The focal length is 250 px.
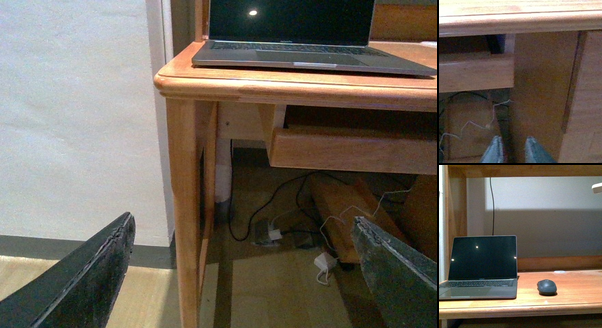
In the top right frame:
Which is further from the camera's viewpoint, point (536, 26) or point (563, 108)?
point (563, 108)

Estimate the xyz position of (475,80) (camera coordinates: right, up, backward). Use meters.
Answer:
(-0.061, 0.001, -0.335)

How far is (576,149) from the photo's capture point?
488 millimetres

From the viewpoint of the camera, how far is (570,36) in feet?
1.306

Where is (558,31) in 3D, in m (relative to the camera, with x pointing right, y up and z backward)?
(0.063, 0.085, -0.436)

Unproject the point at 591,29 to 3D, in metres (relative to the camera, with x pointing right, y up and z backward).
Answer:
(0.097, 0.071, -0.357)

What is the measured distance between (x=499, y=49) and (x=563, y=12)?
0.097 metres

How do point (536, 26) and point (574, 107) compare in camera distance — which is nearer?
point (536, 26)

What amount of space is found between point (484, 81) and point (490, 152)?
0.257 metres

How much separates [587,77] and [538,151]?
328 mm

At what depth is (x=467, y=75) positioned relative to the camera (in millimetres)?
329

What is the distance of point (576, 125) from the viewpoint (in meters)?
0.453

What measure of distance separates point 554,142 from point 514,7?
0.298 m

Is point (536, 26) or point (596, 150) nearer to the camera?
point (536, 26)

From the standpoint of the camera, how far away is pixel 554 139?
518 mm

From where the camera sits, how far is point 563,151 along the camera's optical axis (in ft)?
1.588

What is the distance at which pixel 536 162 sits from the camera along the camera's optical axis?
0.082 m

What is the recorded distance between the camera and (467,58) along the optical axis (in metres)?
0.329

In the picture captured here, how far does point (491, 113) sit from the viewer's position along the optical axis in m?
1.097

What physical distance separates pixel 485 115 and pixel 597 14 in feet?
2.700

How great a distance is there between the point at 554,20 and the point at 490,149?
26.4 centimetres
